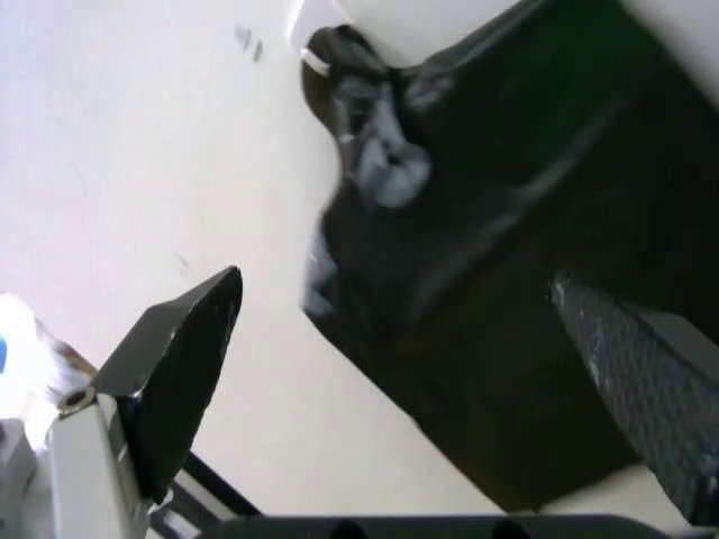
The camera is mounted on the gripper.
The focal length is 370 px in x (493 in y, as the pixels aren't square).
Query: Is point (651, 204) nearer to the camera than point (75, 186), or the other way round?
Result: Point (651, 204)
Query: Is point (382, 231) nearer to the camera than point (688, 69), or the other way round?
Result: Point (688, 69)
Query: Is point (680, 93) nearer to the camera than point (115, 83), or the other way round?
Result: Point (680, 93)
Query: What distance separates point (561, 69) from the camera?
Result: 21.1cm
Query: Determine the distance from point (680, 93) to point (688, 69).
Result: 1.4cm
